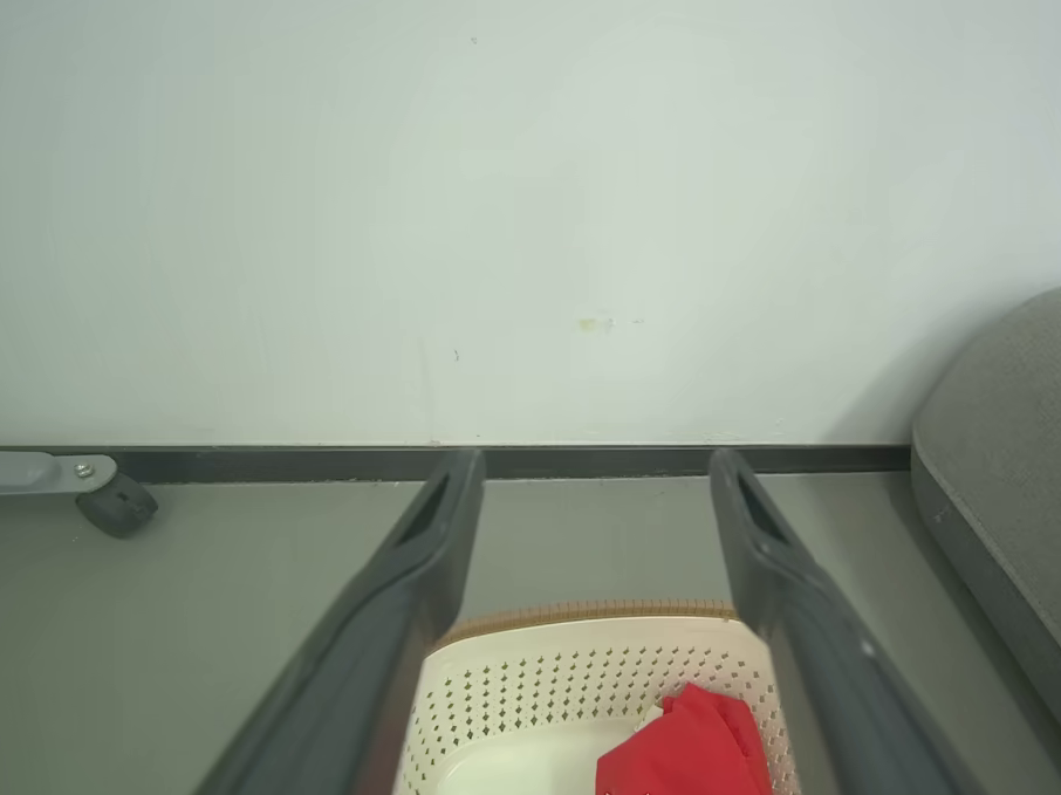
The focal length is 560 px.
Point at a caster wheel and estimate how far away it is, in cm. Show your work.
Location: (117, 507)
Endpoints: (93, 524), (141, 486)
Size in pixels = sqrt((141 - 93)**2 + (524 - 486)**2) = 61 px
Physical size ~ 5.5 cm
Distance from the camera = focal length * physical size / size in pixels = 560 * 5.5 / 61 = 50.5 cm
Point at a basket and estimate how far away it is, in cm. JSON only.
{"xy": [539, 686], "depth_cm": 41.0}
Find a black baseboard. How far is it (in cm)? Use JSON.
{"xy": [613, 460], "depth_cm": 63.9}
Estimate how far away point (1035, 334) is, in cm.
49.5
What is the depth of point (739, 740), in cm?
40.4
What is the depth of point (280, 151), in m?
0.38
